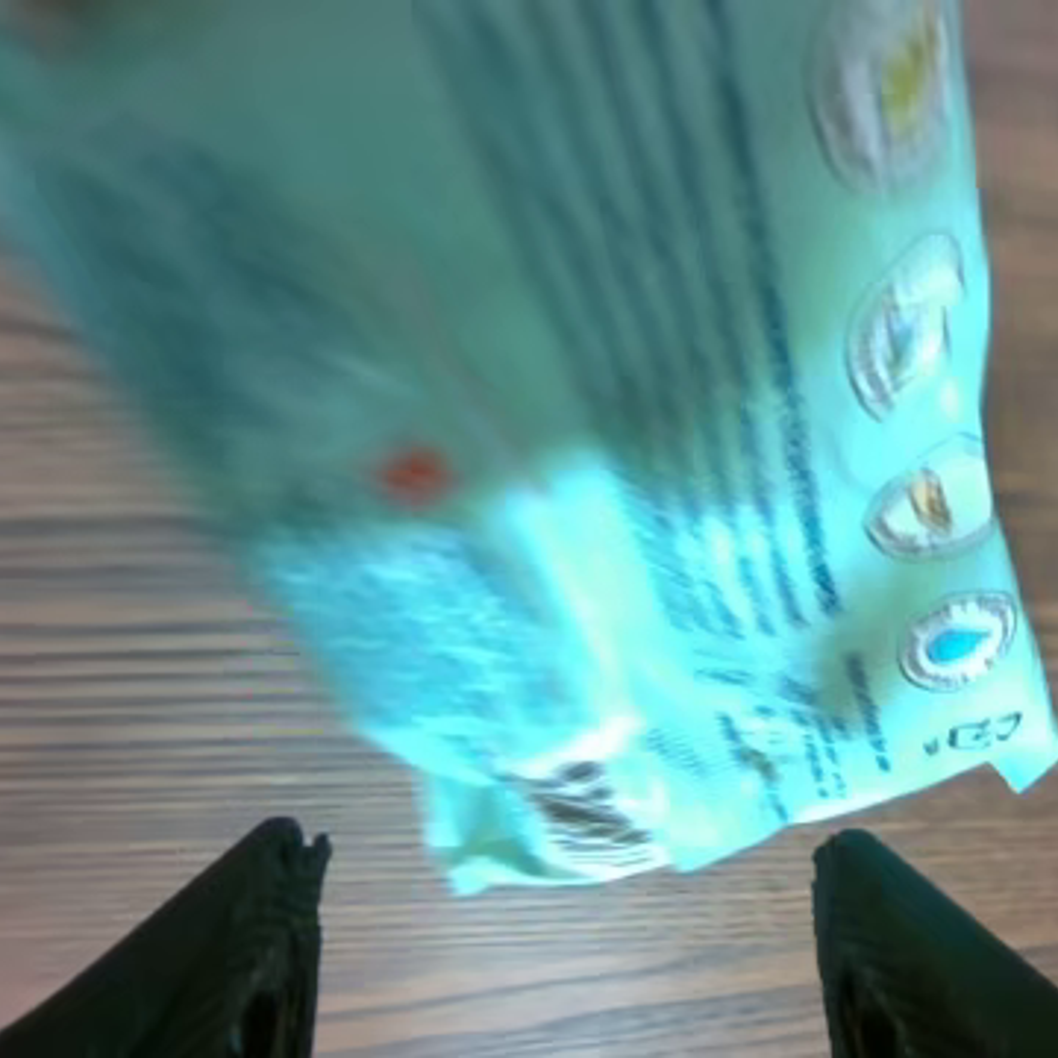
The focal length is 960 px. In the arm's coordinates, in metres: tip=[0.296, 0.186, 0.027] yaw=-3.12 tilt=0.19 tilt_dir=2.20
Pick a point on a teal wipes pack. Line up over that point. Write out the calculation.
Teal wipes pack: at (512, 274)
Where the gripper would land: (564, 655)
Gap right in the image ≈ -0.005 m
Gap up in the image ≈ 0.051 m
Image right, in the arm's axes = (cos(yaw), sin(yaw)) = (cos(-3.12), sin(-3.12)) = (-1.000, -0.022)
Image up, in the arm's axes = (-sin(yaw), cos(yaw)) = (0.022, -1.000)
Move = gap right * image right + gap up * image up = -0.005 * (-1.000, -0.022) + 0.051 * (0.022, -1.000) = (0.006, -0.051) m
New position = tip + move = (0.296, 0.186) + (0.006, -0.051) = (0.302, 0.135) m
Distance to move = sqrt(0.006^2 + (-0.051)^2) = 0.051 m
Lined up before moving (within 0.02 m)? 0.051 >= 0.02, so no
